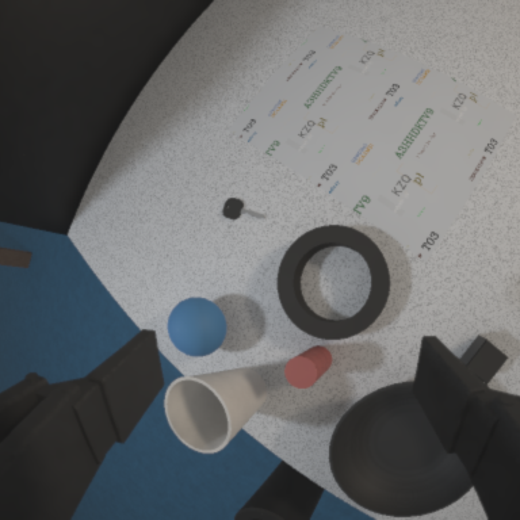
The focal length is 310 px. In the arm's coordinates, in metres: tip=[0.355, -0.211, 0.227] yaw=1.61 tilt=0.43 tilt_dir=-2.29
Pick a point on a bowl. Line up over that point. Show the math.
Bowl: at (394, 457)
Spot straight below the gripper: (353, 324)
Gap right in the image ≈ 0.047 m
Gap up in the image ≈ -0.147 m
Image right, in the arm's axes = (cos(yaw), sin(yaw)) = (cos(1.61), sin(1.61)) = (-0.039, 0.999)
Image up, in the arm's axes = (-sin(yaw), cos(yaw)) = (-0.999, -0.039)
Move = gap right × image right + gap up × image up = 0.047 × (-0.039, 0.999) + (-0.147) × (-0.999, -0.039) = (0.145, 0.053) m
Goal = tip + move = (0.355, -0.211) + (0.145, 0.053) = (0.500, -0.158) m
Length of the move = √(0.145² + 0.053²) = 0.154 m
Already lined up (within 0.02 m)? 0.154 ≥ 0.02, so no
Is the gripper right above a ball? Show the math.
Ball: at (197, 327)
Spot straight below the gripper: (353, 324)
Gap right in the image ≈ -0.149 m
Gap up in the image ≈ -0.008 m
Image right, in the arm's axes = (cos(yaw), sin(yaw)) = (cos(1.61), sin(1.61)) = (-0.039, 0.999)
Image up, in the arm's axes = (-sin(yaw), cos(yaw)) = (-0.999, -0.039)
Move = gap right × image right + gap up × image up = -0.149 × (-0.039, 0.999) + (-0.008) × (-0.999, -0.039) = (0.014, -0.149) m
Goal = tip + move = (0.355, -0.211) + (0.014, -0.149) = (0.369, -0.360) m
Length of the move = √(0.014² + (-0.149)²) = 0.150 m
Lined up (within 0.02 m)? 0.150 ≥ 0.02, so no
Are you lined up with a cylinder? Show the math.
Cylinder: at (308, 367)
Spot straight below the gripper: (353, 324)
Gap right in the image ≈ -0.033 m
Gap up in the image ≈ -0.035 m
Image right, in the arm's axes = (cos(yaw), sin(yaw)) = (cos(1.61), sin(1.61)) = (-0.039, 0.999)
Image up, in the arm's axes = (-sin(yaw), cos(yaw)) = (-0.999, -0.039)
Move = gap right × image right + gap up × image up = -0.033 × (-0.039, 0.999) + (-0.035) × (-0.999, -0.039) = (0.036, -0.032) m
Goal = tip + move = (0.355, -0.211) + (0.036, -0.032) = (0.391, -0.243) m
Length of the move = √(0.036² + (-0.032)²) = 0.048 m
Lined up (within 0.02 m)? 0.048 ≥ 0.02, so no
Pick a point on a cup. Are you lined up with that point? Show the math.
Cup: at (206, 412)
Spot straight below the gripper: (353, 324)
Gap right in the image ≈ -0.147 m
Gap up in the image ≈ -0.102 m
Image right, in the arm's axes = (cos(yaw), sin(yaw)) = (cos(1.61), sin(1.61)) = (-0.039, 0.999)
Image up, in the arm's axes = (-sin(yaw), cos(yaw)) = (-0.999, -0.039)
Move = gap right × image right + gap up × image up = -0.147 × (-0.039, 0.999) + (-0.102) × (-0.999, -0.039) = (0.108, -0.143) m
Goal = tip + move = (0.355, -0.211) + (0.108, -0.143) = (0.463, -0.354) m
Length of the move = √(0.108² + (-0.143)²) = 0.179 m
Lined up (within 0.02 m)? 0.179 ≥ 0.02, so no
